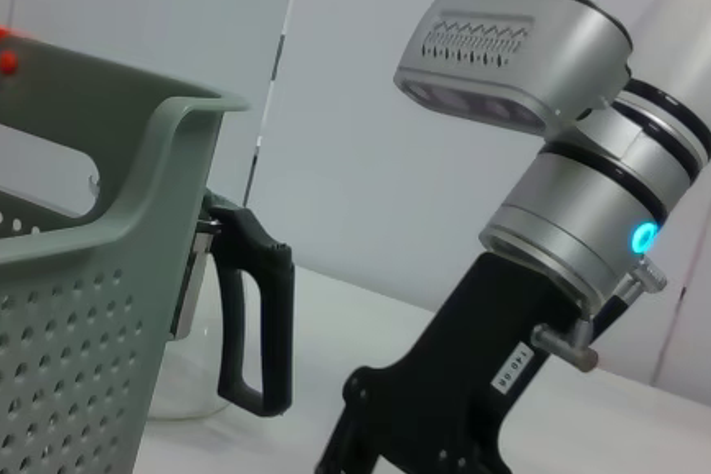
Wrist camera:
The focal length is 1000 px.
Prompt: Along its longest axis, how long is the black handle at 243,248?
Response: Approx. 0.109 m

